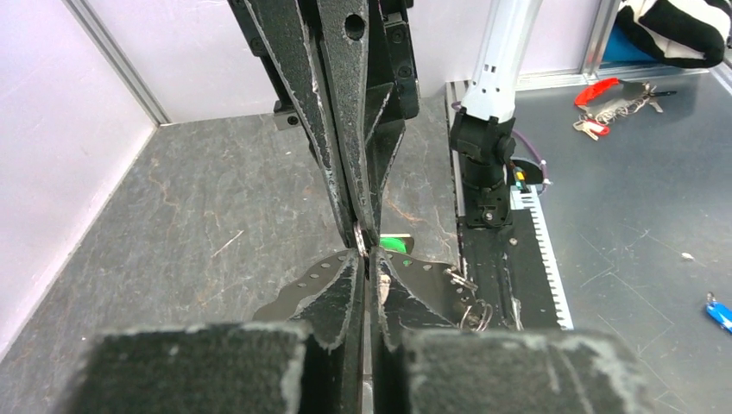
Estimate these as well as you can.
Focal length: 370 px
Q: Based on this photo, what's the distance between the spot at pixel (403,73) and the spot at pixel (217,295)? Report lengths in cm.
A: Approx. 51.7 cm.
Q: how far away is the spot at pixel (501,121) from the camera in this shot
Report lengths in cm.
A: Approx. 50.3 cm.
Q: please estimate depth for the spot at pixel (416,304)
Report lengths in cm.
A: Approx. 9.0 cm.
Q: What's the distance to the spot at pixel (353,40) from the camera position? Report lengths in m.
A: Approx. 0.137 m.
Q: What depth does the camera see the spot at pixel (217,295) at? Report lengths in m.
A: Approx. 0.580 m.
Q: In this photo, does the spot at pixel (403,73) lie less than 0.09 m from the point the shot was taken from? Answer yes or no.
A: No.
